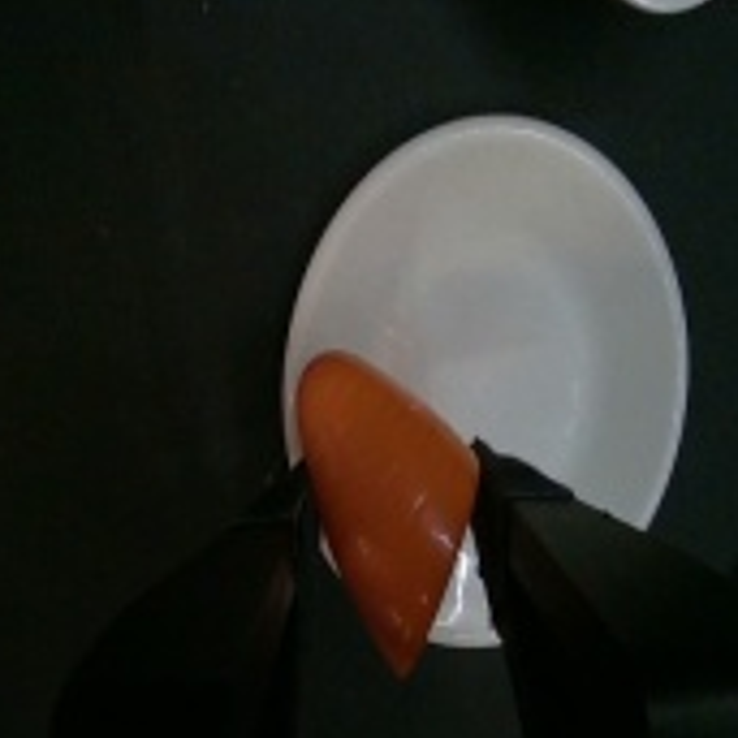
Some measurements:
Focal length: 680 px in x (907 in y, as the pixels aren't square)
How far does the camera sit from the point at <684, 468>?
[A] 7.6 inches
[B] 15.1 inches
A
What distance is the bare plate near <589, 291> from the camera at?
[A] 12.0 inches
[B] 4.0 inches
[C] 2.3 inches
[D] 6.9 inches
D
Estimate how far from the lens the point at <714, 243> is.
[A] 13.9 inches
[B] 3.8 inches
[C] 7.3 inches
C
